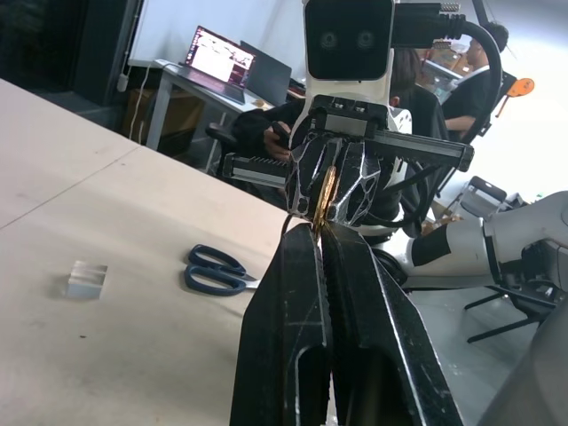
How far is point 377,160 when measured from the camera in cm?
17.1

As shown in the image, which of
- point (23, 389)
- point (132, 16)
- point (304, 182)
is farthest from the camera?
point (132, 16)

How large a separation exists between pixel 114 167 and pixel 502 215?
0.52 metres

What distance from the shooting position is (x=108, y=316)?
1.041ft

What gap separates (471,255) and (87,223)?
0.41m

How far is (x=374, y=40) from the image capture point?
15.5cm

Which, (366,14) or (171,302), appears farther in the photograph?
(171,302)

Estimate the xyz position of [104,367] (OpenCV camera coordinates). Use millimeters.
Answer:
(-142, 124, 277)

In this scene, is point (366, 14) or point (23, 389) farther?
point (23, 389)

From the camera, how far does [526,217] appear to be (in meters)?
0.30

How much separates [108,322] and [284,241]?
0.29m

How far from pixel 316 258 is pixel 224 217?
493 millimetres

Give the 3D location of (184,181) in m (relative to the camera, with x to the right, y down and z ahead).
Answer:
(-0.170, -0.052, 0.600)

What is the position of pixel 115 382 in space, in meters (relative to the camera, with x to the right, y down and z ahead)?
(-0.131, 0.132, 0.271)

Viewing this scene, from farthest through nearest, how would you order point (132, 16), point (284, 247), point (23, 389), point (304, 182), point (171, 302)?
point (132, 16), point (171, 302), point (23, 389), point (304, 182), point (284, 247)

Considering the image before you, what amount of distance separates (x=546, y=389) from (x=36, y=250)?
0.45 meters

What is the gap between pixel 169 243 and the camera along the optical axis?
0.44 m

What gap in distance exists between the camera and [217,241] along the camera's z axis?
0.49m

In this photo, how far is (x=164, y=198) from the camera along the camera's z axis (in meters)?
0.53

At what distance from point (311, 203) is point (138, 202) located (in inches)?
16.47

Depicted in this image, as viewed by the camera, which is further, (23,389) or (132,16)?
(132,16)

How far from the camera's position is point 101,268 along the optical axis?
1.121 feet

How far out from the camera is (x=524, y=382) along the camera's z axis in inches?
10.45
